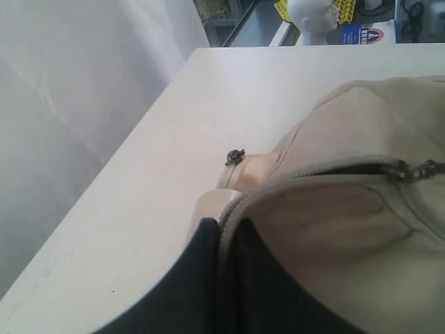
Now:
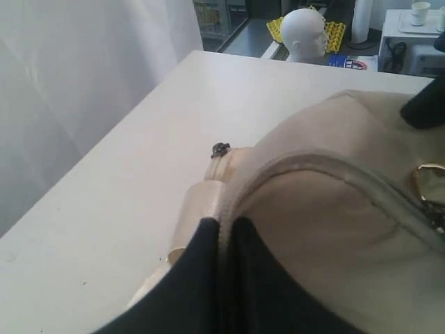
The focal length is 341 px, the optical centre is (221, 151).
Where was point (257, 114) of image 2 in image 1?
[265, 106]
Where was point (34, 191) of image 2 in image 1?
[62, 205]
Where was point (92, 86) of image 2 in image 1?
[103, 98]
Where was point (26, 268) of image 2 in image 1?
[60, 281]
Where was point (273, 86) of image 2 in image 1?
[279, 75]
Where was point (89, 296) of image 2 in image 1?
[118, 302]
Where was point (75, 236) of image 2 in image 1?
[101, 246]
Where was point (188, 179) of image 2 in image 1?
[202, 180]
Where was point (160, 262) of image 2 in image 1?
hidden
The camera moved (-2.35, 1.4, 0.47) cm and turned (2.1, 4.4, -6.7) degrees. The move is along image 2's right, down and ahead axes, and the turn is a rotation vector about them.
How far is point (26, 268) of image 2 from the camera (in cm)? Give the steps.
Same point in image 1: (60, 281)
Lens distortion: small
With the camera's turn undone = (60, 281) rotated by (-2.1, -4.4, 6.7) degrees = (8, 279)
Disparity in x = 8 − 26 = -18 px
Pixels from centre = 8 − 221 = -213 px
Depth = (focal length × move right − pixels from centre × move ahead) ÷ disparity = (341 × (-2.35) − (-213) × 0.47) ÷ (-18) = (-801.35 − (-100.11)) ÷ (-18) = -701.24 ÷ (-18) = 39.0 cm
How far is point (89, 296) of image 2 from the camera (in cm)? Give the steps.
Same point in image 1: (118, 302)
Lens distortion: small
With the camera's turn undone = (118, 302) rotated by (-2.1, -4.4, 6.7) degrees = (68, 307)
Disparity in x = 68 − 89 = -21 px
Pixels from centre = 68 − 221 = -153 px
Depth = (focal length × move right − pixels from centre × move ahead) ÷ disparity = (341 × (-2.35) − (-153) × 0.47) ÷ (-21) = (-801.35 − (-71.91)) ÷ (-21) = -729.44 ÷ (-21) = 34.7 cm
